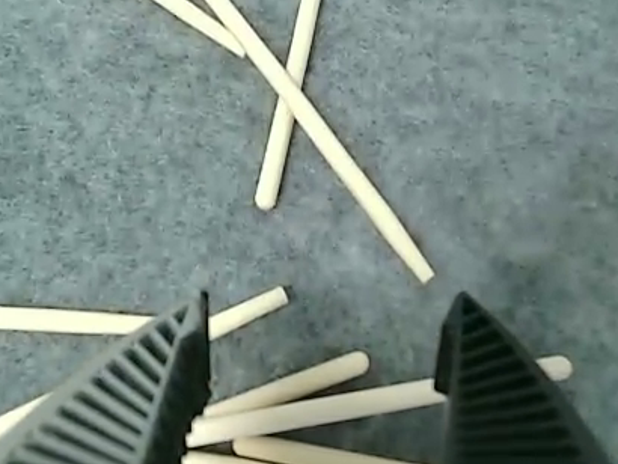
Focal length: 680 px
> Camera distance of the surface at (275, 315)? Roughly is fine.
About 7 inches.
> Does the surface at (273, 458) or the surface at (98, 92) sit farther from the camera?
The surface at (98, 92).
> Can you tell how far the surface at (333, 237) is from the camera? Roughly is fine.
About 7 inches.
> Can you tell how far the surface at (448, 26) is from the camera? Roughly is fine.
About 8 inches.
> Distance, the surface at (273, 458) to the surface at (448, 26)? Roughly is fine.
About 5 inches.
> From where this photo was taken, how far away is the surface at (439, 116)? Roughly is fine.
About 8 inches.
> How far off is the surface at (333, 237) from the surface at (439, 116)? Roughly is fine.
About 2 inches.
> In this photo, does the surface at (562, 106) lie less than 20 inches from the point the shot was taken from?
Yes.
